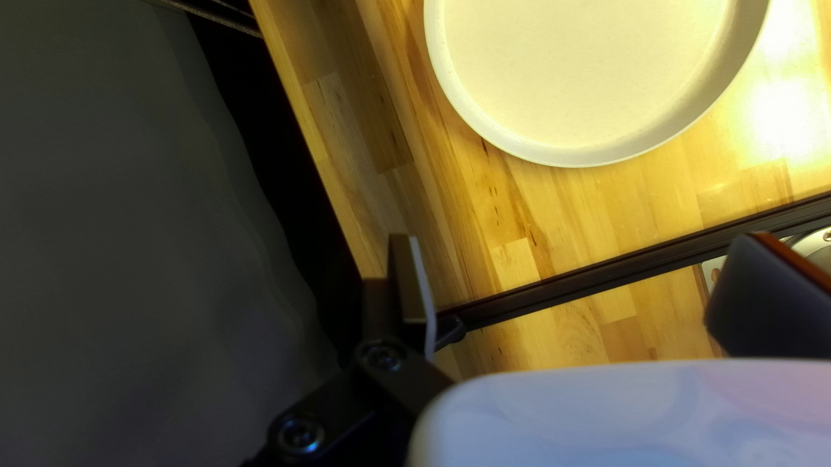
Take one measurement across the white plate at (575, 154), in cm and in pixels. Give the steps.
True span: about 22.6 cm
Edges: (433, 70), (739, 70)
Apparent span = 739 - 433 = 306 px
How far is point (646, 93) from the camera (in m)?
0.431
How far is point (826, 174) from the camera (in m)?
0.436
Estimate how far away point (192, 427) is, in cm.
43.7
